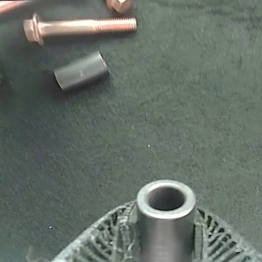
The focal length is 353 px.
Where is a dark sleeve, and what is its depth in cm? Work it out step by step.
Pixel: (166, 228)
Opposite edges: (137, 235), (194, 235)
Apparent size = 194 − 137 = 57 px
Physical size ≈ 2.0 cm
Depth = focal length × physical size ÷ apparent size = 353 × 2.0 ÷ 57 = 12.4 cm
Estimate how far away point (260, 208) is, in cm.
26.5
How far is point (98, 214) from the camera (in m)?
0.259
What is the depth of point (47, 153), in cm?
25.7
